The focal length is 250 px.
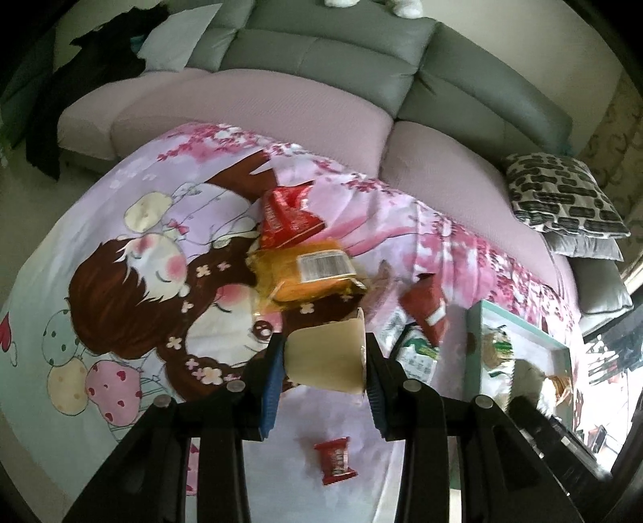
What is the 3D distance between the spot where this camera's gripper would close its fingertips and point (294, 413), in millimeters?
91

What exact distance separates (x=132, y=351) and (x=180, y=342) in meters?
0.049

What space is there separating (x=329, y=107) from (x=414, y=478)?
2.308 feet

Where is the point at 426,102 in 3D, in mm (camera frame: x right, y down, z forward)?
(382, -627, 663)

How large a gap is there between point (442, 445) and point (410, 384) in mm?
28

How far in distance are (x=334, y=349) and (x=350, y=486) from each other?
0.504 ft

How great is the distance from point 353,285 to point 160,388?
0.192 meters

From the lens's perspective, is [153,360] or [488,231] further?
[488,231]

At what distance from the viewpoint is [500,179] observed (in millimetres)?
567

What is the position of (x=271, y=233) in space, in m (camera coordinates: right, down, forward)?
(-0.047, -0.042, 0.231)

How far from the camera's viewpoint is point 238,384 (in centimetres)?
7.8

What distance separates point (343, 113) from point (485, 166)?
474mm

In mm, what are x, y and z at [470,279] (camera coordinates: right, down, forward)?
(213, 3, 306)

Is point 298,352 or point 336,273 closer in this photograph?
point 298,352

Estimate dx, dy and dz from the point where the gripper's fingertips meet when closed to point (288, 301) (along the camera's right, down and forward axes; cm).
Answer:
(-2.8, -1.3, 9.0)

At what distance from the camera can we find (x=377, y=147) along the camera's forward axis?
522 mm

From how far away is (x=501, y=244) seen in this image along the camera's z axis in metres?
0.401

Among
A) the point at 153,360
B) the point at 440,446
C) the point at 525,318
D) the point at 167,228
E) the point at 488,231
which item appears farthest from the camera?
the point at 488,231

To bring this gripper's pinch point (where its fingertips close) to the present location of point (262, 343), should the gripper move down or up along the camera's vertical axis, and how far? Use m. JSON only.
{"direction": "down", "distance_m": 0.022}

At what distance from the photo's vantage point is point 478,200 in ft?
1.478

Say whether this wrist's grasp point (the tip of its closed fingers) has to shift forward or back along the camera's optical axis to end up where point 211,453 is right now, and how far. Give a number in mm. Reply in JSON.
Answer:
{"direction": "back", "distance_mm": 83}

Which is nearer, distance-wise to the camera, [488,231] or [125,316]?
[125,316]

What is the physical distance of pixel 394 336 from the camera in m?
0.208

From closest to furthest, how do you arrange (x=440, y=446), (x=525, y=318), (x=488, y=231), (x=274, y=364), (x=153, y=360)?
(x=440, y=446) < (x=274, y=364) < (x=153, y=360) < (x=525, y=318) < (x=488, y=231)

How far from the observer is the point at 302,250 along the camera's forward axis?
8.09 inches

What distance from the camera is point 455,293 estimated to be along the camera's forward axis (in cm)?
28.7

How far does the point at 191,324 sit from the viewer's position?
19.1 cm
